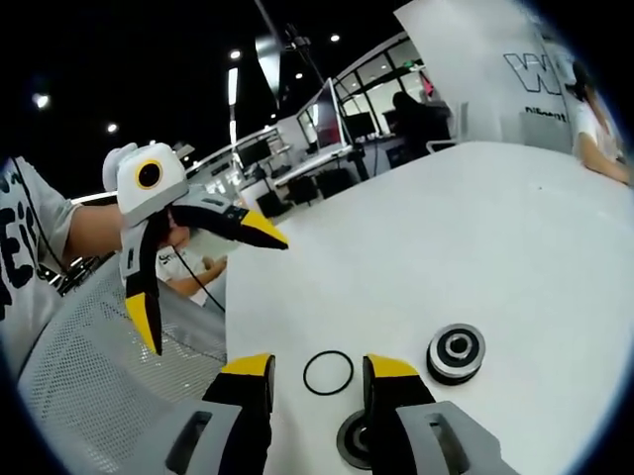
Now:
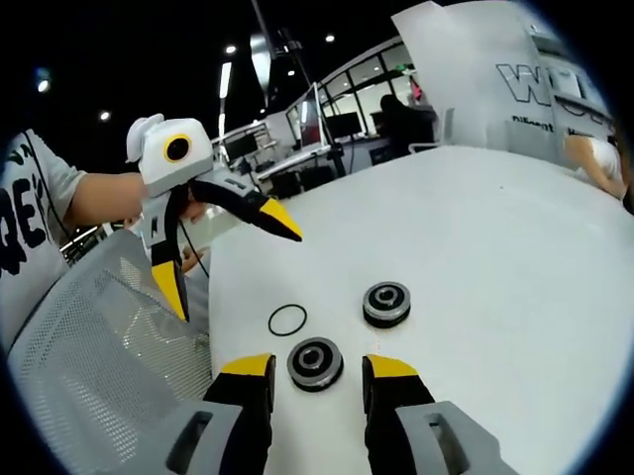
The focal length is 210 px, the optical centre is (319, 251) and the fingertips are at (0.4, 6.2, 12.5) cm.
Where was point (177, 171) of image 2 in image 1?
[152, 198]
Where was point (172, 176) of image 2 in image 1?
[148, 204]
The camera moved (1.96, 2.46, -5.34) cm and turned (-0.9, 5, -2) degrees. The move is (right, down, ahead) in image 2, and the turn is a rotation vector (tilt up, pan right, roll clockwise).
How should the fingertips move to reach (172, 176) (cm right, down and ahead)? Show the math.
Same point in image 1: (148, 204)
Lens distortion: too large to triangulate
Depth: about 15.2 cm
Right of the camera: about -13.7 cm
Down from the camera: about -7.0 cm
Offset = (right, down, depth) - fingertips = (-13.7, -7.0, 15.2) - (0.4, 6.2, 12.5) = (-14.1, -13.2, 2.7) cm
Would the fingertips close on that exact spot? no
